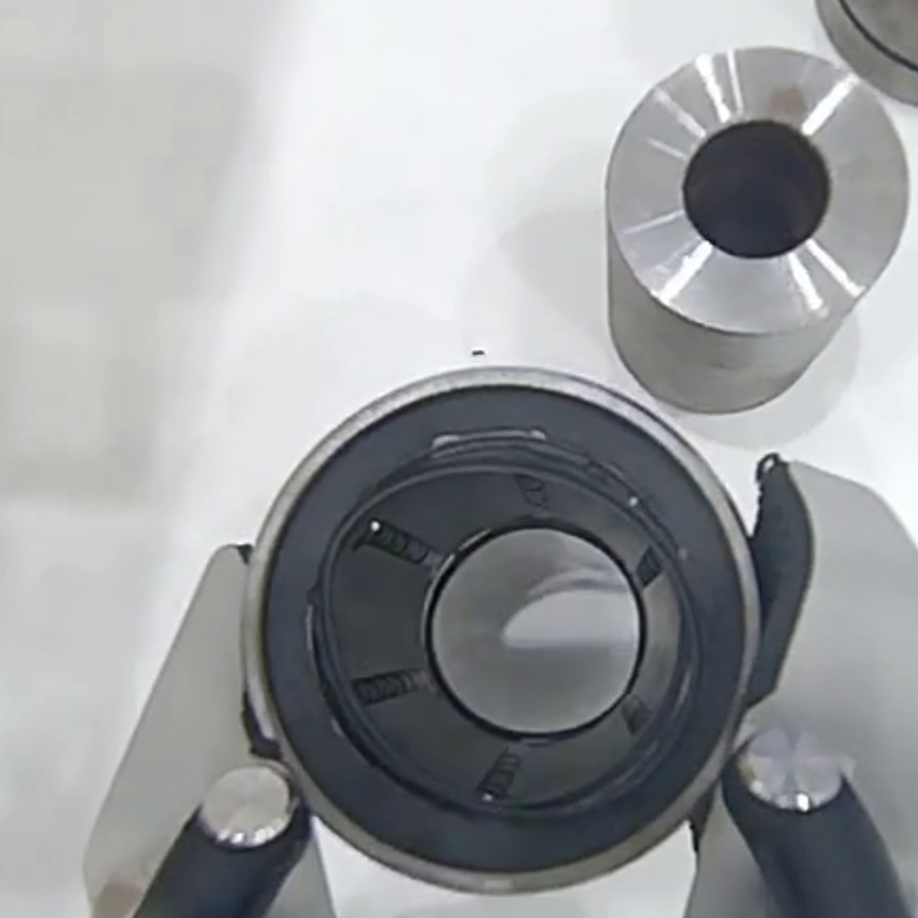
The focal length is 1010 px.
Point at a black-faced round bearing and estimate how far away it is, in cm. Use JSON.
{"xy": [406, 748], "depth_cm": 10.4}
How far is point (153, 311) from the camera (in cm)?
18.4
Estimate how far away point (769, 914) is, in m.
0.08
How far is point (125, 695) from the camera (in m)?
0.18
